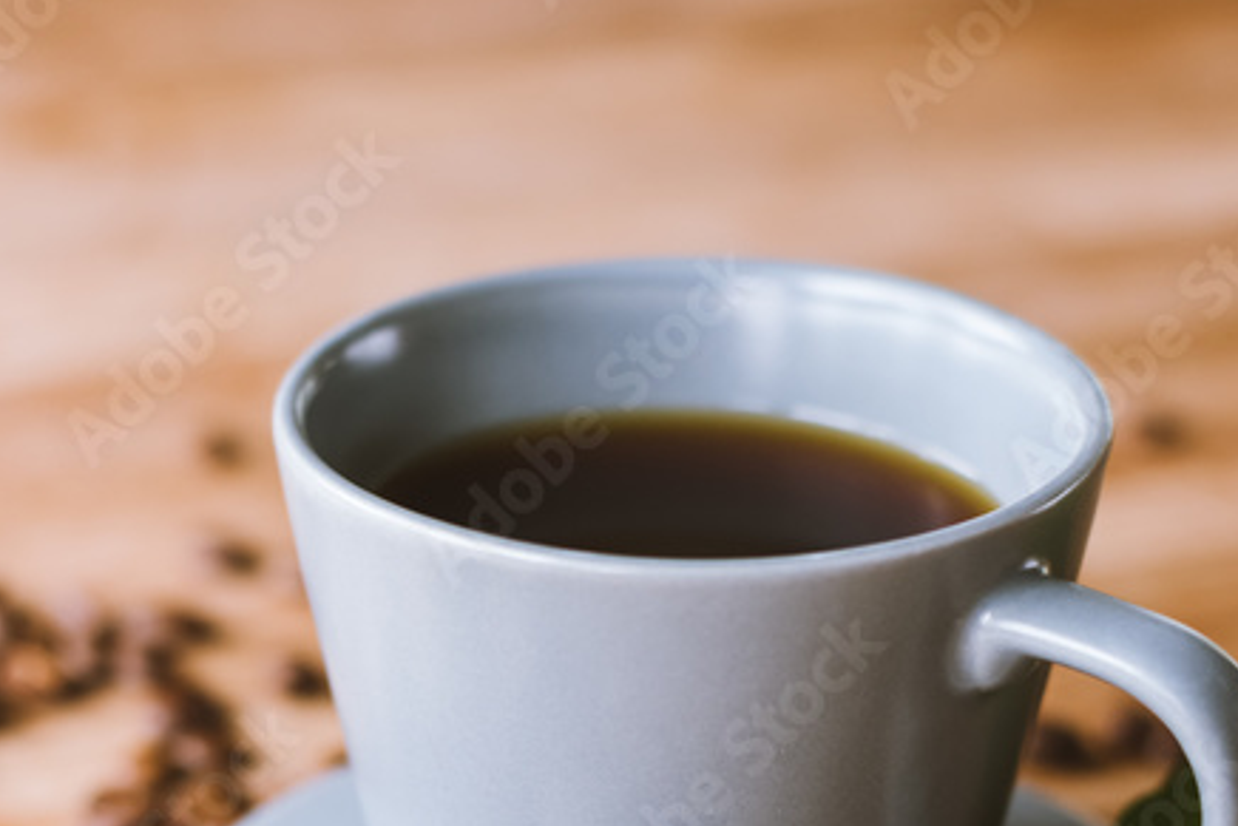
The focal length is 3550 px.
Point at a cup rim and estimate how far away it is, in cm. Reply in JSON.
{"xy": [691, 271], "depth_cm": 34.1}
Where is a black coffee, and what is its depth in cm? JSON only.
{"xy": [682, 483], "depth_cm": 33.8}
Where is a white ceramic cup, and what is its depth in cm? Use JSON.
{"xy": [745, 659], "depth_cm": 29.4}
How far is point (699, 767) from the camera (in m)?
0.302
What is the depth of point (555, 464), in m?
0.342
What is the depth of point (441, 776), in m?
0.314
